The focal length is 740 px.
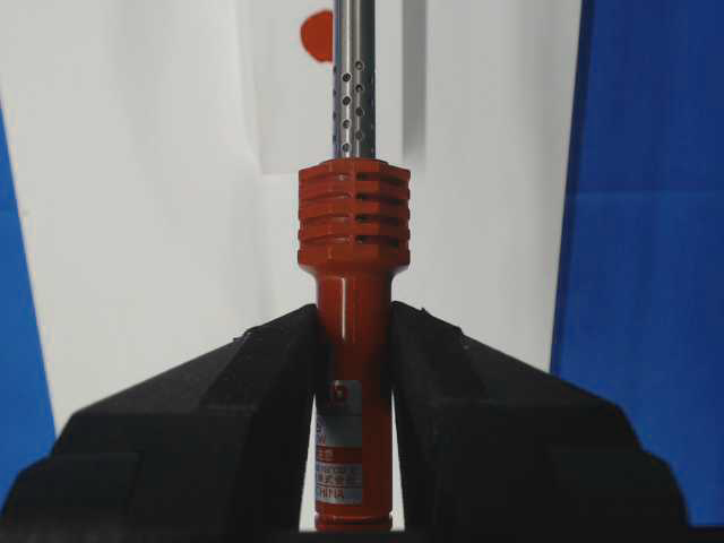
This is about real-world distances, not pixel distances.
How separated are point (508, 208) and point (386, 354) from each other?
0.196 meters

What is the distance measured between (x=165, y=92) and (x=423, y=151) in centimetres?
10.8

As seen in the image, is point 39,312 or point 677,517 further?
point 39,312

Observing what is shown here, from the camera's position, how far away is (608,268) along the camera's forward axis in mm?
348

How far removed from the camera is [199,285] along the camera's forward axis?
0.318m

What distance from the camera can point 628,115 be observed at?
0.323 meters

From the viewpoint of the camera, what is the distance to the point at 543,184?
32.7cm

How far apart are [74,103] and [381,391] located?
0.201 m

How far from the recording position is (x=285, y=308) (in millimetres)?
328

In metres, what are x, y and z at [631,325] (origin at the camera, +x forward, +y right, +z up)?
(0.361, 0.135, -0.021)

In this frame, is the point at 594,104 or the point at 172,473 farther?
the point at 594,104

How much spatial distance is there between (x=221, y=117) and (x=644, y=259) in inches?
8.12

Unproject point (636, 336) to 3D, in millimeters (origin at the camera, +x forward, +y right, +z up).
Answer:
(364, 138, -27)

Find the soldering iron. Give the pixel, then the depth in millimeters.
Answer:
(352, 341), 146 millimeters

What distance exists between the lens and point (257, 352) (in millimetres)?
106

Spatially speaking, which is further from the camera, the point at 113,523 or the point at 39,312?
the point at 39,312

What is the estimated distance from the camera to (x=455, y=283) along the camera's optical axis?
33.7 cm

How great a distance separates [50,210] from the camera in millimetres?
297
